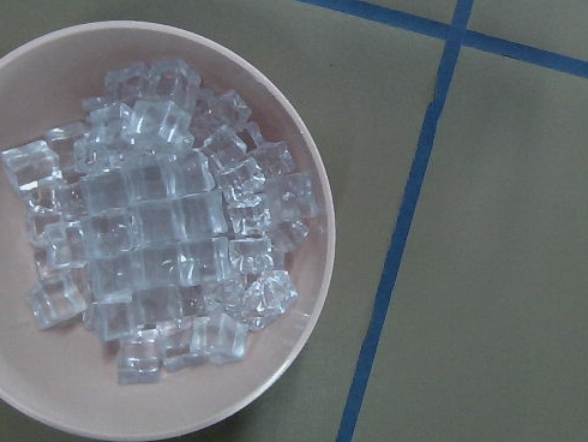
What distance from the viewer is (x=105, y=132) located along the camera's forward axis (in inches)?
11.89

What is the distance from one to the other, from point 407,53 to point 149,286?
0.210 meters

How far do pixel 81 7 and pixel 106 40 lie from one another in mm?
107

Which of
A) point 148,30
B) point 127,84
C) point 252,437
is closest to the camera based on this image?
point 148,30

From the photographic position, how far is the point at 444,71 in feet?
1.131

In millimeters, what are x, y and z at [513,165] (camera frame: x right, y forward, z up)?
(140, 346, 36)

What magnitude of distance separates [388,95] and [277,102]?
113 mm

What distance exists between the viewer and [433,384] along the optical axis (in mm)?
362

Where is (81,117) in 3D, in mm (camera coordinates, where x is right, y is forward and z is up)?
(-124, 332, 61)

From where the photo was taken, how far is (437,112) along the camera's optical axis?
347 millimetres

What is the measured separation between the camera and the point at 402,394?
1.196 feet

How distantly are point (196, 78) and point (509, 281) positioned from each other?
0.230 m

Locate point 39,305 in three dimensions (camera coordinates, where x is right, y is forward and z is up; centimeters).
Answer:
(-14.4, 32.8, -4.8)

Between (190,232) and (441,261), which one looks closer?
(190,232)

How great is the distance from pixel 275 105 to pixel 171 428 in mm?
166

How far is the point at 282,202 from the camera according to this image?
303 mm

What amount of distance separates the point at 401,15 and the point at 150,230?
202 millimetres

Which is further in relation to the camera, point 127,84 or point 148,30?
point 127,84

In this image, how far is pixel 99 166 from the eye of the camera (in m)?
0.308

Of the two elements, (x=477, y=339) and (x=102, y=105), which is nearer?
(x=102, y=105)

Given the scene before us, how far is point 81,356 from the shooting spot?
32.9 cm

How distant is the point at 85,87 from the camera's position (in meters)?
0.314

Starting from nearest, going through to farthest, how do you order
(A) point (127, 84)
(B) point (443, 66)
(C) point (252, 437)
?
(A) point (127, 84) < (B) point (443, 66) < (C) point (252, 437)
